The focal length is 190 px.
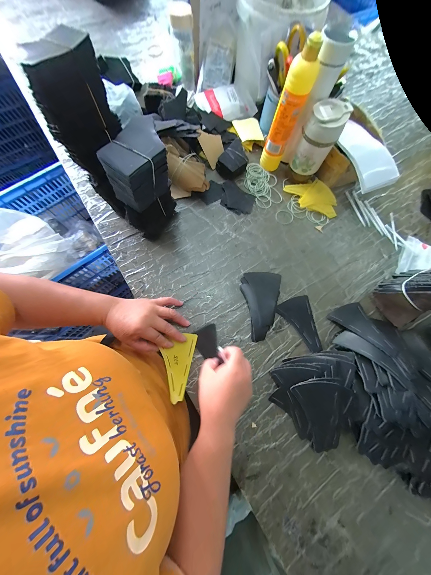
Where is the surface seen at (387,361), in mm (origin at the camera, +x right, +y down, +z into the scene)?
(312, 134, 339)

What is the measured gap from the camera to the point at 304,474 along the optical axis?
329mm

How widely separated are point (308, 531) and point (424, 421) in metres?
0.262

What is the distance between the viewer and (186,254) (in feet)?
1.457

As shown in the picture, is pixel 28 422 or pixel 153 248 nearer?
pixel 28 422

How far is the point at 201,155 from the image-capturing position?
0.531 metres

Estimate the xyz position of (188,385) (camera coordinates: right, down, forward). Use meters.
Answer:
(-0.052, 0.188, 0.361)

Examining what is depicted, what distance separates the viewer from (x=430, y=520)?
12.54 inches

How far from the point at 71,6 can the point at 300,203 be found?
1.085 metres

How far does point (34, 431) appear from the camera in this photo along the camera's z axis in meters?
0.160

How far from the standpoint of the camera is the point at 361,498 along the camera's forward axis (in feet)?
1.063

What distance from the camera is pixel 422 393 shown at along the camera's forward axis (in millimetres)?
322

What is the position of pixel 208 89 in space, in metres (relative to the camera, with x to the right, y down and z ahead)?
(-0.019, -0.575, 0.546)

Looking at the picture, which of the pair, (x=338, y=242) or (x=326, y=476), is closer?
(x=326, y=476)

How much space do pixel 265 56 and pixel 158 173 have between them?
1.403 feet

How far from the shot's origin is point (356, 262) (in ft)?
1.520

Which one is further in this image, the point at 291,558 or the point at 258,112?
the point at 258,112

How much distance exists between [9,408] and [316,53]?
0.632 m

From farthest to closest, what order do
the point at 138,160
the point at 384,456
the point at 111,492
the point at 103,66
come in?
1. the point at 103,66
2. the point at 384,456
3. the point at 138,160
4. the point at 111,492

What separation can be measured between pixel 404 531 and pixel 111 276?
999 millimetres

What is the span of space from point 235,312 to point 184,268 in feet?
0.508

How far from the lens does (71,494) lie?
0.151m

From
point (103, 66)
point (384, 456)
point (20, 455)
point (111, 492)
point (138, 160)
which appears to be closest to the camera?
point (20, 455)
